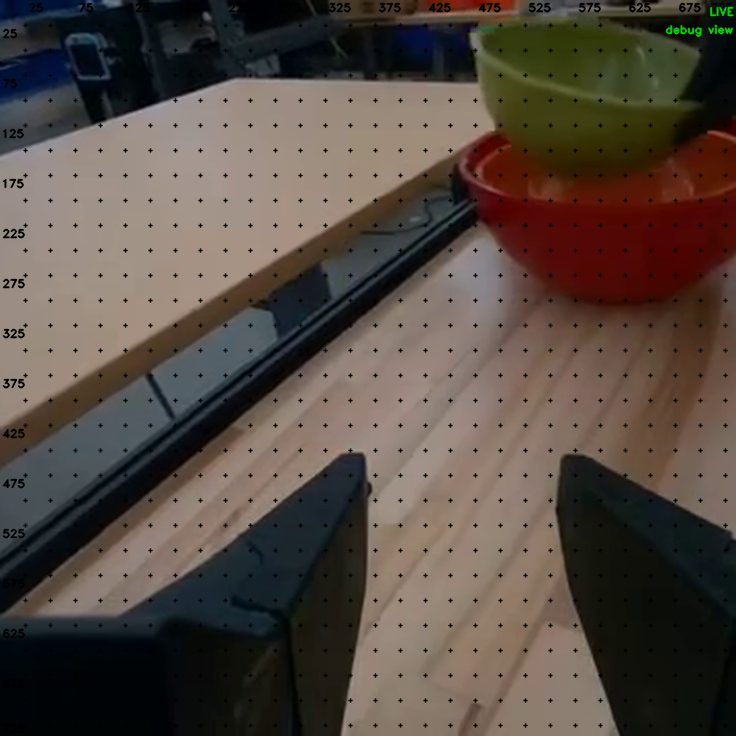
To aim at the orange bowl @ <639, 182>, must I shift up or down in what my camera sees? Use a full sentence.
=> In my own camera frame, to point at the orange bowl @ <639, 182> I have to go up.
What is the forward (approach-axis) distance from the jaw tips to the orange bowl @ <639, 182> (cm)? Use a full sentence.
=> The gripper's remaining advance to be level with the orange bowl @ <639, 182> is 38.6 cm.
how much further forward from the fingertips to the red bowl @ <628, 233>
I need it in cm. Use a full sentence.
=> The along-axis distance from the fingertips to the red bowl @ <628, 233> works out to 36.6 cm.
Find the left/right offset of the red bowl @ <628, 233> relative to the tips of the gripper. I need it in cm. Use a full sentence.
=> The left/right displacement of the red bowl @ <628, 233> relative to the tool tip is 13.3 cm to the right.
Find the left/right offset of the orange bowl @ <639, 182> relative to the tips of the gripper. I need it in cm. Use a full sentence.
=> Lining my fingers up with the orange bowl @ <639, 182> takes a sideways move of 14.3 cm to the right.
